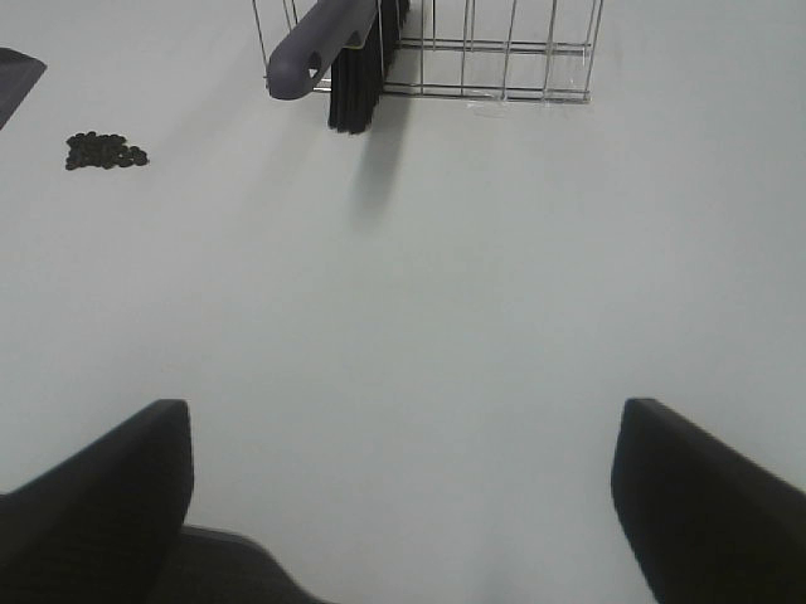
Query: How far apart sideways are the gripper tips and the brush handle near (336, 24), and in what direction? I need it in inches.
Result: left: 1.5 inches
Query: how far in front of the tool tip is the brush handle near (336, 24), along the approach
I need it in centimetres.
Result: about 36.6 centimetres
